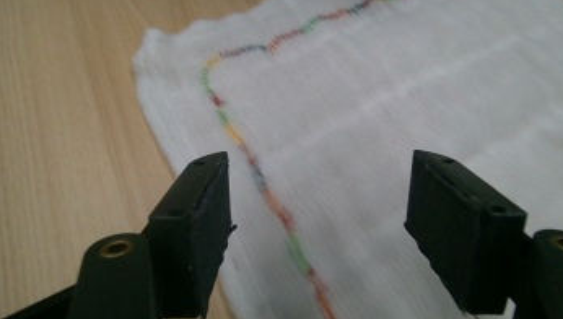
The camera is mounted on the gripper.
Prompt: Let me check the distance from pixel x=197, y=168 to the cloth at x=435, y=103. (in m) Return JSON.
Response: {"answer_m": 0.130}

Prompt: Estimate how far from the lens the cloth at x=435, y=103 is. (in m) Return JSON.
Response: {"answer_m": 0.171}

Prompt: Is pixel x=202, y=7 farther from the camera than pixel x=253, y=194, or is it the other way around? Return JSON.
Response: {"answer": "pixel x=202, y=7"}

